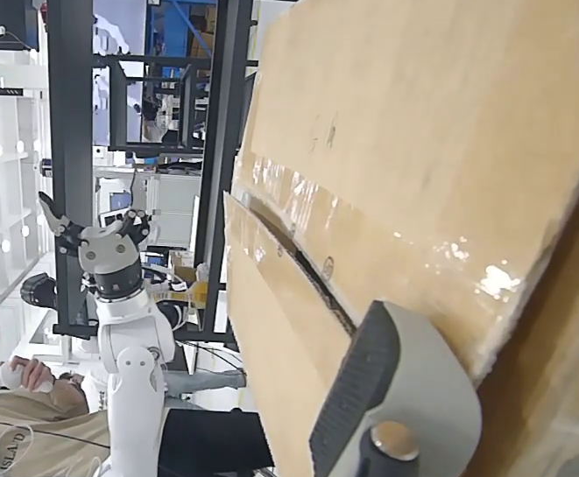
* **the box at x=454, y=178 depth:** 11.4 centimetres
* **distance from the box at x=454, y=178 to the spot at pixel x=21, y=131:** 654.8 centimetres
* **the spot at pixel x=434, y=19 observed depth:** 12.9 centimetres
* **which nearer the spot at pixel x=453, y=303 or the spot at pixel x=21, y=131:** The spot at pixel x=453, y=303
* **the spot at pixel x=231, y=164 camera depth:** 85.9 centimetres
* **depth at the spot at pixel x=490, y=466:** 10.0 centimetres
